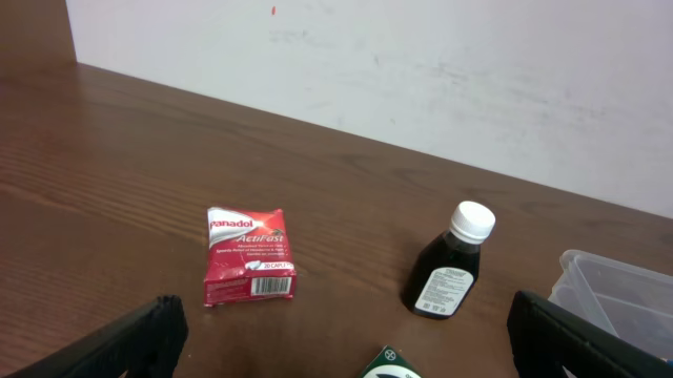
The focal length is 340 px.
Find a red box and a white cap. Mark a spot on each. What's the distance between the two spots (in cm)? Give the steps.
Red box: pixel (250, 274), depth ≈ 26.5 cm
White cap: pixel (473, 219), depth ≈ 25.5 cm
Difference across the image ≈ 17.5 cm
Depth difference = 26.5 - 25.5 = 1.0 cm
Straight-line distance = sqrt(difference across the image^2 + depth difference^2) = sqrt(17.5^2 + 1.0^2) = 17.5 cm
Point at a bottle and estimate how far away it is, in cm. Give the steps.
Location: (445, 273)
Edge pixels: (425, 248), (478, 274)
Apparent size = sqrt((478 - 425)^2 + (274 - 248)^2) = 59 px
Physical size ≈ 4.6 cm
Depth = focal length * physical size / apparent size = 340 * 4.6 / 59 = 26.5 cm
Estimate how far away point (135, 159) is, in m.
0.417
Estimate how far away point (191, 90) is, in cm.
62.5
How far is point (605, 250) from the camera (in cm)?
47.1
